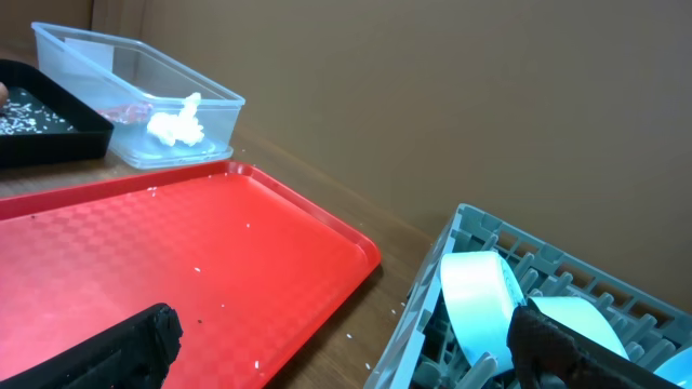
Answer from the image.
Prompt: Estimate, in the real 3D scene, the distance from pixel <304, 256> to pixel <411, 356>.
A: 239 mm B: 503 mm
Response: A

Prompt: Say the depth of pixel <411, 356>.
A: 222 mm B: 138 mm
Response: A

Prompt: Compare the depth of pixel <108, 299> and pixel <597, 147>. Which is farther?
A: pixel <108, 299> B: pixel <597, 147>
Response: B

